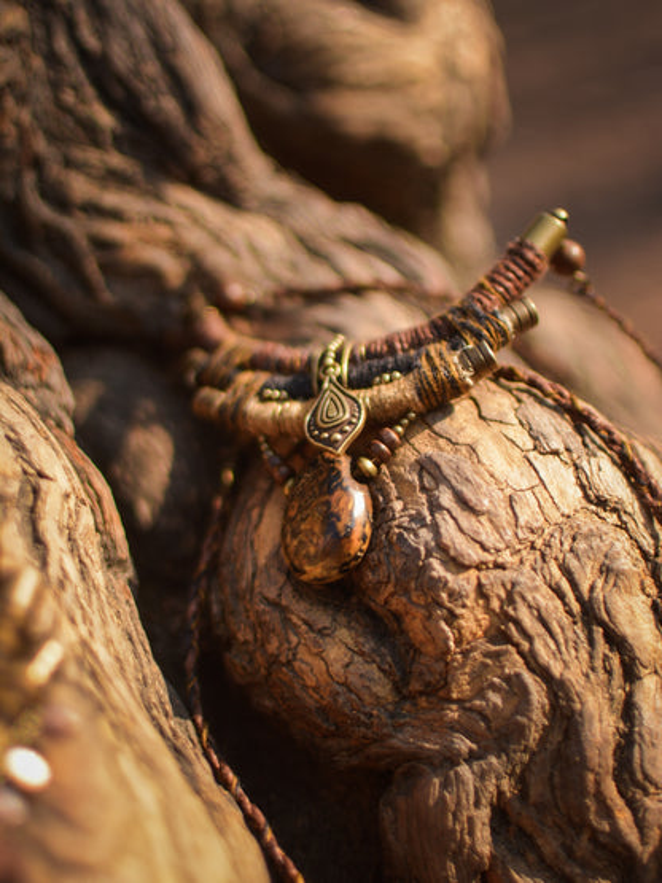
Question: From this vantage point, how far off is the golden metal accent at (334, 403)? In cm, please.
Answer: It's about 19.1 centimeters away.

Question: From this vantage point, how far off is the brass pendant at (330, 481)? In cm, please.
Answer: It's about 18.3 centimeters away.

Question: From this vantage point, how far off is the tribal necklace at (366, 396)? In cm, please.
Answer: It's about 19.2 centimeters away.

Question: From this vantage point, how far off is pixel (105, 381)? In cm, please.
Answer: It's about 24.0 centimeters away.

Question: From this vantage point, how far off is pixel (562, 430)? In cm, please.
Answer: It's about 19.7 centimeters away.

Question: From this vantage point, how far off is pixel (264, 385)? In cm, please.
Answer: It's about 21.1 centimeters away.

